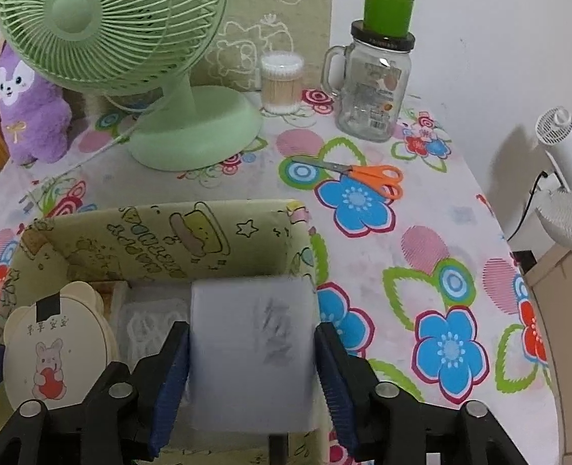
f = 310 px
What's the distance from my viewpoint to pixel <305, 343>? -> 9.9 centimeters
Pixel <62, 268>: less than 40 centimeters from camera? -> yes
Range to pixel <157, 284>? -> 23.1 centimeters
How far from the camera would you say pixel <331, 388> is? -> 8.6 centimeters
